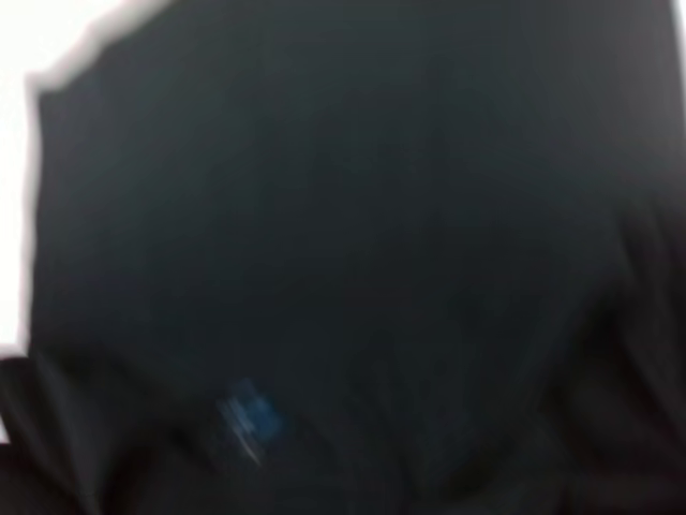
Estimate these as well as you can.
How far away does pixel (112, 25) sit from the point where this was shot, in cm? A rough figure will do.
approx. 50cm
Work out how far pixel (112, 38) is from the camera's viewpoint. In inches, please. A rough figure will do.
approx. 20in
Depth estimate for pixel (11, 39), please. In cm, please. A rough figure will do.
approx. 57cm
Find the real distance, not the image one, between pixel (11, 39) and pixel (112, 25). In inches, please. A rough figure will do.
approx. 5in
